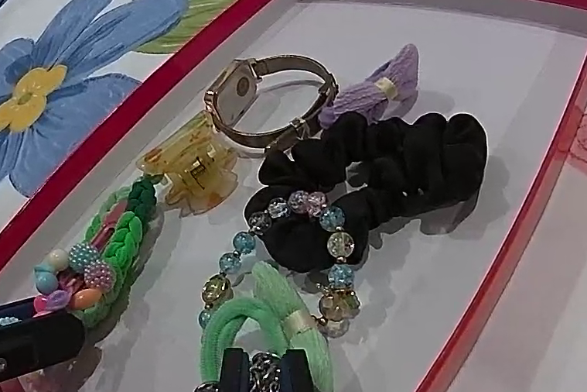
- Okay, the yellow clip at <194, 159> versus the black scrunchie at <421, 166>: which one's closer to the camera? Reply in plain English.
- In the depth comparison of the yellow clip at <194, 159> and the black scrunchie at <421, 166>, the closer one is the black scrunchie.
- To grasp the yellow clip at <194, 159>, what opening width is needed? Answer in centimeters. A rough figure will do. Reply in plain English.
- Width-wise, the yellow clip at <194, 159> comes in at 3 centimeters.
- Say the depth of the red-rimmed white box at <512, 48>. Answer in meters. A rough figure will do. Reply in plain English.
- The z-distance from the camera to the red-rimmed white box at <512, 48> is 0.19 meters.
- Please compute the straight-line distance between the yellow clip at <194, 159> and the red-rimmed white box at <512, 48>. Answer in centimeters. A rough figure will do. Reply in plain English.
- Measured point to point, the yellow clip at <194, 159> and the red-rimmed white box at <512, 48> are 16 centimeters apart.
